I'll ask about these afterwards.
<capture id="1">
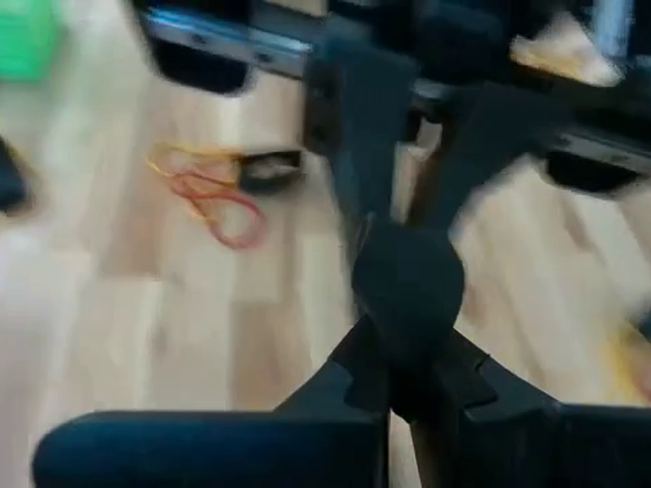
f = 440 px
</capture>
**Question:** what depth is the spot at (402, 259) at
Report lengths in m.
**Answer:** 0.089

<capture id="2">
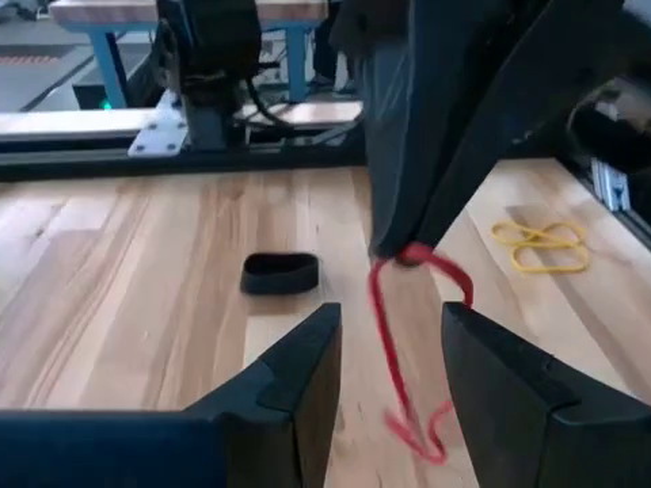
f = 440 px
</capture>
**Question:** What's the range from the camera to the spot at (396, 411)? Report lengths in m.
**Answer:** 0.235

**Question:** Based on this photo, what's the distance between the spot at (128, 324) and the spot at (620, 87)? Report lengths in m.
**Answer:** 0.292

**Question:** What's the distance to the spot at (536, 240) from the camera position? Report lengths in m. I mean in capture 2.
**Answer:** 0.349

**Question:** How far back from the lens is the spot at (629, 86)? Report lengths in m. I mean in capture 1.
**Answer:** 0.122

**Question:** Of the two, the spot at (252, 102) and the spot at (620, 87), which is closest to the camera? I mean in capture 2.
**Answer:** spot at (620, 87)

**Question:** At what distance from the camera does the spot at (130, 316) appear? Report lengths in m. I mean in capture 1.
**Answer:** 0.263

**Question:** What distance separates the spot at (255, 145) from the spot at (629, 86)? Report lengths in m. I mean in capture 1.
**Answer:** 0.269

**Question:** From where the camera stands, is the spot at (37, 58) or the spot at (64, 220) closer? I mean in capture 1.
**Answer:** spot at (64, 220)

